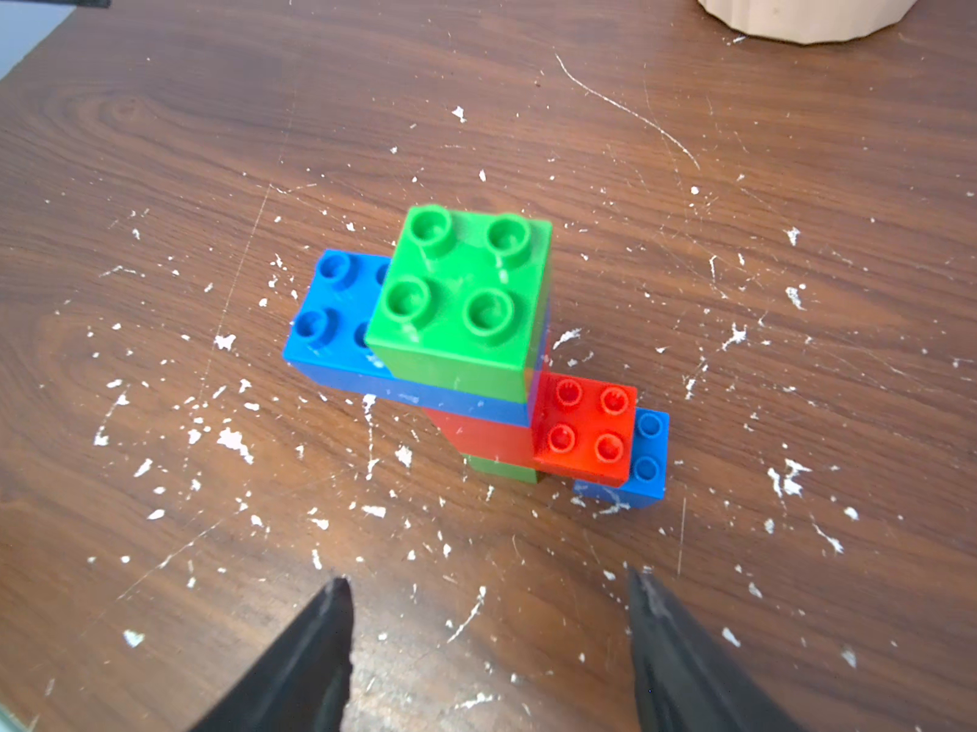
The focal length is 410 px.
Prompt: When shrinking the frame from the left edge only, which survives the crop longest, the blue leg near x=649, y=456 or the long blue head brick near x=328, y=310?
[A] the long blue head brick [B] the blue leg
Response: B

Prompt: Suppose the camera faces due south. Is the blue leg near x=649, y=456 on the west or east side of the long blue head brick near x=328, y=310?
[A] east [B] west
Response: B

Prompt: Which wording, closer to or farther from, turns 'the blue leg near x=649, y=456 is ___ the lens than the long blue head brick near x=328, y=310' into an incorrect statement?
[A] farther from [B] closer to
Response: B

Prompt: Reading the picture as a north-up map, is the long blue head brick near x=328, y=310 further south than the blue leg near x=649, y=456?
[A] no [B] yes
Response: A

